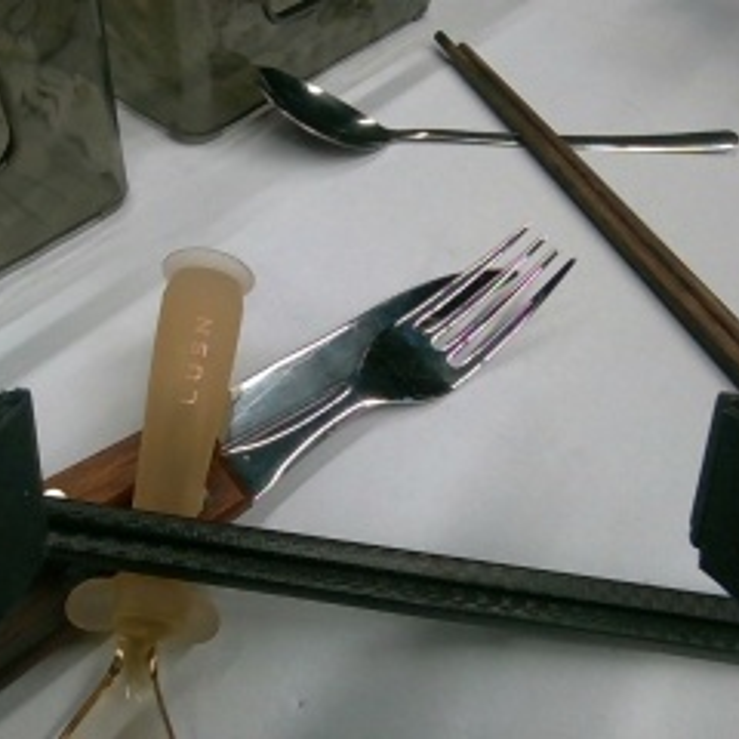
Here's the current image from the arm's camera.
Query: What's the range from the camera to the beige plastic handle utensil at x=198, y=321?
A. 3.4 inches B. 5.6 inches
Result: B. 5.6 inches
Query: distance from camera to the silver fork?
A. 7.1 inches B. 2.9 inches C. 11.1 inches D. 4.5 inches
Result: A. 7.1 inches
